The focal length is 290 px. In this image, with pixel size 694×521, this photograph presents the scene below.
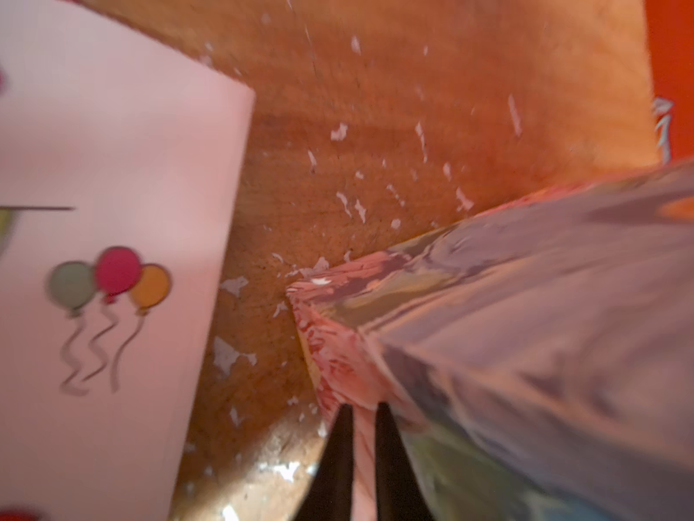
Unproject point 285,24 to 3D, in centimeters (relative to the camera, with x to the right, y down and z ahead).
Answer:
(-2.6, -9.4, 12.2)

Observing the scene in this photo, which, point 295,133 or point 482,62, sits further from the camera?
point 482,62

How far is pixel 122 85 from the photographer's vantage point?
0.083 metres

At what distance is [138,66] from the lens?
0.278 ft

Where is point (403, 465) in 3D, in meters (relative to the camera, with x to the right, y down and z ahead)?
(0.013, 0.044, 0.068)

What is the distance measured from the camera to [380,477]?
0.069m

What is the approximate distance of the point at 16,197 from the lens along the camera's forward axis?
0.073m

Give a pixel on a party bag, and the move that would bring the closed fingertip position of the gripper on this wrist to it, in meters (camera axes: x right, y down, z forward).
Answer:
[75, 226], offset (-0.074, -0.056, -0.019)

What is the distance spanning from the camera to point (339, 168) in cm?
13.3

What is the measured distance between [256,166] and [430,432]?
10.2 centimetres

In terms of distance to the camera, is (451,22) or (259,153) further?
(451,22)

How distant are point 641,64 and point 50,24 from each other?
0.597 m

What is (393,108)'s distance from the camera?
0.490 feet

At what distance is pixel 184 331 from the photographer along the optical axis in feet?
0.285

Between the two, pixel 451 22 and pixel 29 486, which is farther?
pixel 451 22

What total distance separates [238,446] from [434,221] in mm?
131

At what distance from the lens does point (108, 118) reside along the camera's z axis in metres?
0.082

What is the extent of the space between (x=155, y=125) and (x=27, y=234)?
3.9cm
